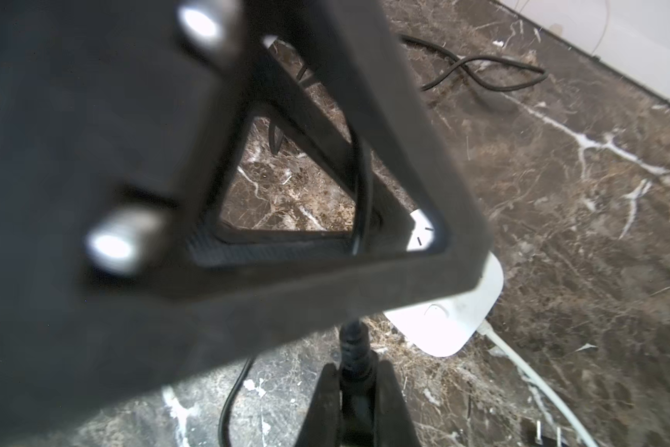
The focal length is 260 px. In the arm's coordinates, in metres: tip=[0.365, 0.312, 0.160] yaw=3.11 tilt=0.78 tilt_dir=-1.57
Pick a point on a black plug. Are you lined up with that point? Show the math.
Black plug: at (354, 401)
Spot straight below the gripper: (358, 378)
Gap right in the picture: about -0.001 m
Gap up in the picture: about -0.004 m
Picture right, in the arm's axes = (cos(yaw), sin(yaw)) = (cos(3.11), sin(3.11)) = (-1.000, 0.032)
Picture up, in the arm's axes = (-sin(yaw), cos(yaw)) = (-0.032, -1.000)
Move = gap right * picture right + gap up * picture up = -0.001 * (-1.000, 0.032) + (-0.004) * (-0.032, -1.000) = (0.001, 0.004) m
New position = tip + move = (0.365, 0.312) + (0.001, 0.004) = (0.366, 0.316) m
Length of the move = sqrt(0.001^2 + 0.004^2) = 0.004 m
Lined up (within 0.02 m)? 0.004 < 0.02, so yes
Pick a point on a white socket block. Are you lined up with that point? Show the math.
White socket block: at (448, 316)
Spot straight below the gripper: (358, 378)
Gap right in the picture: about 0.069 m
Gap up in the picture: about 0.022 m
Picture right, in the arm's axes = (cos(yaw), sin(yaw)) = (cos(3.11), sin(3.11)) = (-1.000, 0.032)
Picture up, in the arm's axes = (-sin(yaw), cos(yaw)) = (-0.032, -1.000)
Move = gap right * picture right + gap up * picture up = 0.069 * (-1.000, 0.032) + 0.022 * (-0.032, -1.000) = (-0.070, -0.020) m
New position = tip + move = (0.365, 0.312) + (-0.070, -0.020) = (0.295, 0.292) m
Length of the move = sqrt((-0.070)^2 + (-0.020)^2) = 0.073 m
Lined up (within 0.02 m)? 0.073 >= 0.02, so no
